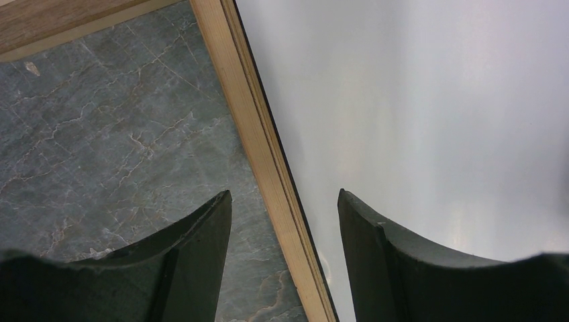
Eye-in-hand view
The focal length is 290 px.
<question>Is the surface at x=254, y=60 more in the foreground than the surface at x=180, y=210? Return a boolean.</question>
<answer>True</answer>
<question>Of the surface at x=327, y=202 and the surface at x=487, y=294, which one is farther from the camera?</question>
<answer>The surface at x=327, y=202.</answer>
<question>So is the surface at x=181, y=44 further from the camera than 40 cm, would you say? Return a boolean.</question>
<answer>False</answer>
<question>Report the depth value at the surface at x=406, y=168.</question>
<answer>Roughly 21.2 cm.</answer>
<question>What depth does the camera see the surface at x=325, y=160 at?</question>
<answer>Roughly 21.5 cm.</answer>
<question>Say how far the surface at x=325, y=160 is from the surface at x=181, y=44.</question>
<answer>Roughly 12.7 cm.</answer>
